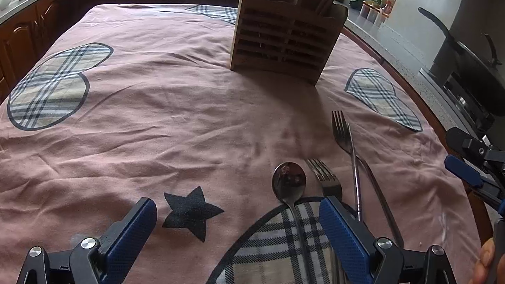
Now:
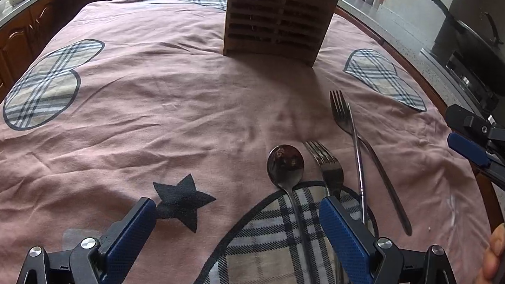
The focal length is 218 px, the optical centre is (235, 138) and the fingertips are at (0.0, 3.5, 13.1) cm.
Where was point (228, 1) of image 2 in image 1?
[238, 16]
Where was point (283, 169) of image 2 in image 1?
[288, 185]
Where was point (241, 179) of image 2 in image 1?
[247, 193]
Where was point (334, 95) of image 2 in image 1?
[336, 115]
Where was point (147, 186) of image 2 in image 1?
[158, 196]
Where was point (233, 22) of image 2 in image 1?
[242, 38]
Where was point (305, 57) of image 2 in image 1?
[309, 76]
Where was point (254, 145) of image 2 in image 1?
[259, 161]
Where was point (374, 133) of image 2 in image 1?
[372, 152]
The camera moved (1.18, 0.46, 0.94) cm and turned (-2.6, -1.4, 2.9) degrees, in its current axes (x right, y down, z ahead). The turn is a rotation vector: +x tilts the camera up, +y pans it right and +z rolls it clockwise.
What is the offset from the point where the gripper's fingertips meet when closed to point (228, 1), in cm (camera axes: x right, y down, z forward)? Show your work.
Match in image 1: (238, 16)
Lens distortion: too large to triangulate
Depth ≈ 23.1 cm
Right of the camera ≈ -0.9 cm
Down from the camera ≈ -17.0 cm
From the fingertips = (right, down, depth) - fingertips = (-0.9, -17.0, 23.1) - (0.0, 3.5, 13.1) = (-0.9, -20.5, 10.0) cm
If I closed now, would that point be between the fingertips? no
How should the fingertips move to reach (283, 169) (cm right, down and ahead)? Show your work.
Match in image 1: (288, 185)
Lens distortion: small
Corrected for the turn = (288, 185) rotated by (2.6, 1.4, -2.9) degrees = (295, 172)
Shift in x = 295 - 283 = 12 px
Pixels from centre = 295 - 235 = 60 px
Depth = (focal length × move right - pixels from centre × move ahead) / shift = (218 × 1.18 - 60 × 0.94) / 12 = (257.24 - 56.4) / 12 = 200.84 / 12 = 16.7 cm
Right of the camera = (x - centre x) × depth / focal length = (283 - 235) × 16.7 / 218 = 3.7 cm
Down from the camera = (y - centre y) × depth / focal length = (169 - 138) × 16.7 / 218 = 2.4 cm
From the fingertips = (right, down, depth) - fingertips = (3.7, 2.4, 16.7) - (0.0, 3.5, 13.1) = (3.7, -1.1, 3.6) cm
If I closed now, would that point be between the fingertips? no
